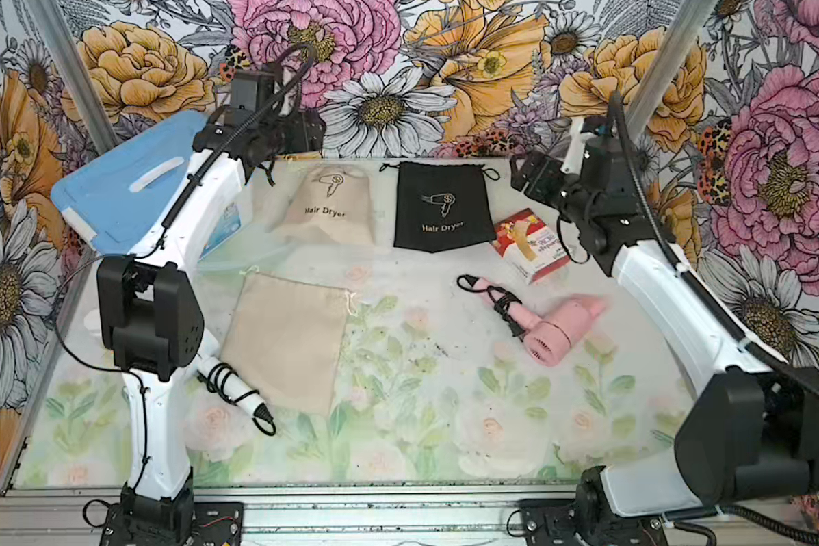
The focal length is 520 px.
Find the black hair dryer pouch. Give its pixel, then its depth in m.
(443, 204), 1.156 m
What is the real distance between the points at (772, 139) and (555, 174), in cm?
37.4
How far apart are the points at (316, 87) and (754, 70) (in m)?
0.785
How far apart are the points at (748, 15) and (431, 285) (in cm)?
70.6
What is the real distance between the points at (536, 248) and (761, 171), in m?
0.378
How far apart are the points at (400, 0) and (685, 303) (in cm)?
71.6
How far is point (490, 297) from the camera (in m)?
0.964
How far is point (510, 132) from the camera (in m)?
1.232
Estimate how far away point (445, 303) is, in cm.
100.4
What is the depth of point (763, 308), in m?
0.840
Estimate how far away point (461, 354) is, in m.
0.932
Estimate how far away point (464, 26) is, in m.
1.022
